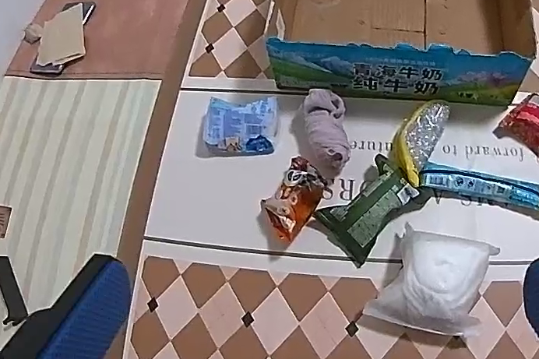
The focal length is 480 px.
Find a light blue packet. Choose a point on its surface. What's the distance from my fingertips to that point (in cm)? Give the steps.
Where the fingertips would meet: pixel (326, 238), depth ≈ 13.1 cm
Light blue packet: pixel (238, 123), depth ≈ 61.9 cm
Forward = object depth - fingertip depth = 61.9 - 13.1 = 48.8 cm
Right of the fingertips ≈ -11.6 cm
Down from the fingertips ≈ -2.4 cm
Straight-line distance = √(forward² + right² + down²) = √(48.8² + (-11.6)² + (-2.4)²) = 50.2 cm
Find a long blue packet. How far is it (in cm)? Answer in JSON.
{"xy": [483, 187], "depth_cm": 57.3}
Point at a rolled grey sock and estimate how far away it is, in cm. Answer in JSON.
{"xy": [326, 129], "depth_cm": 60.1}
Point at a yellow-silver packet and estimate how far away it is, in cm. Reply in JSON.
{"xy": [419, 134], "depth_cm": 59.9}
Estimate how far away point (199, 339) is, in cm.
50.4
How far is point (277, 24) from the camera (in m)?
0.66
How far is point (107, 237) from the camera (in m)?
0.57
